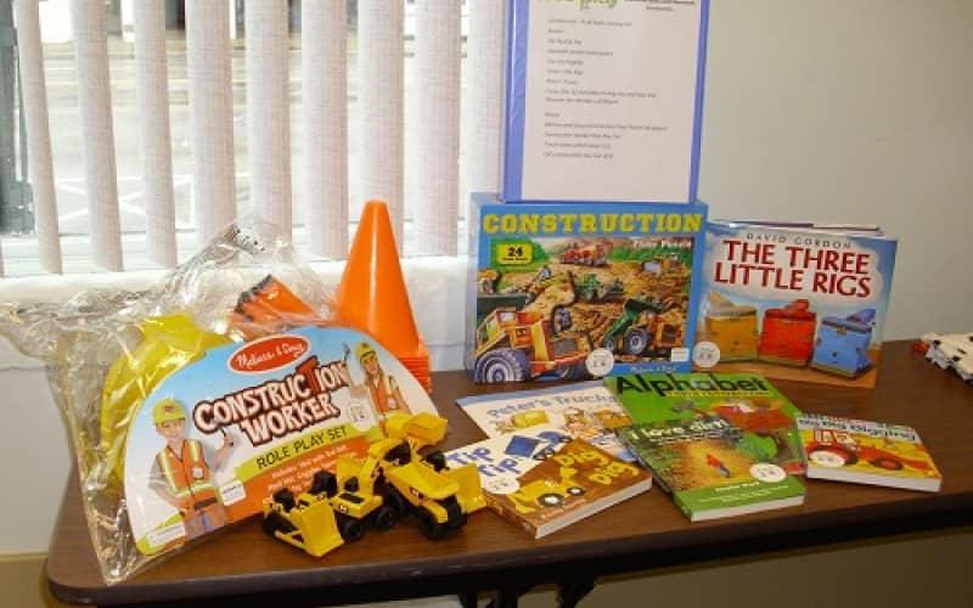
camera to the small children's book at (793, 302) distance pls
(in cm)
=> Along the camera's viewing axis, the small children's book at (793, 302) is 207 cm out.
Is the orange traffic cone at (381, 293) out past 100 cm from the camera? (Y/N)
=> Y
what's the real distance the orange traffic cone at (381, 293) to the small children's book at (793, 302)
(in cm)
=> A straight line from the orange traffic cone at (381, 293) to the small children's book at (793, 302) would be 56 cm long.
